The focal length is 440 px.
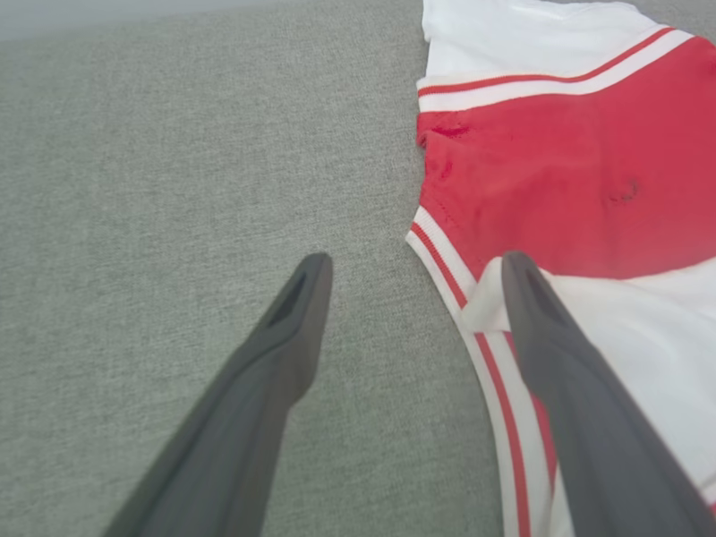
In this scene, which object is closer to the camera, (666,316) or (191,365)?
(666,316)

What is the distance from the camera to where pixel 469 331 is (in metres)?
0.162

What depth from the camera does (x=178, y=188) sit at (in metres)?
0.208

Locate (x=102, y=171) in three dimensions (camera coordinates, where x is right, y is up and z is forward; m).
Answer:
(-0.116, 0.045, 0.218)

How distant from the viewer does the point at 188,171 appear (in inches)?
8.36

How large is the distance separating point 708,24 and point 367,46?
22.5 centimetres

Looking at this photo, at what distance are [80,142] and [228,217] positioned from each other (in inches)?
3.70

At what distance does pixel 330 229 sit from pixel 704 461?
15.8cm

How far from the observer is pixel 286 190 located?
201 millimetres

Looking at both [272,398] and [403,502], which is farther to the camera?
[403,502]

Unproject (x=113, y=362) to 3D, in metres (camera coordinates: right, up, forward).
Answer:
(-0.086, -0.033, 0.174)

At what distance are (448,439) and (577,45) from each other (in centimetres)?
21.5

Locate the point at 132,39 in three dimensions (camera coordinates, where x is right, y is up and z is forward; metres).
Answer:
(-0.136, 0.139, 0.277)

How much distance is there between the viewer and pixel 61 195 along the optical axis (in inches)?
8.41

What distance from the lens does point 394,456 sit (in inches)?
5.87

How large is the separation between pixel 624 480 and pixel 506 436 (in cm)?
9.4

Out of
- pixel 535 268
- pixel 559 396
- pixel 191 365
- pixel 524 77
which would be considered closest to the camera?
pixel 559 396

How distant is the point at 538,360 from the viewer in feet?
0.261

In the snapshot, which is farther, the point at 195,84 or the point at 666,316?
the point at 195,84

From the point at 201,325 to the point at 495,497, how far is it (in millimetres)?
119

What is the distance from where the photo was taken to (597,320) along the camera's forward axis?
0.145 m

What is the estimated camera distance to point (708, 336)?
0.459 ft

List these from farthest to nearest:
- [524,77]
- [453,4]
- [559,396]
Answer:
[453,4]
[524,77]
[559,396]
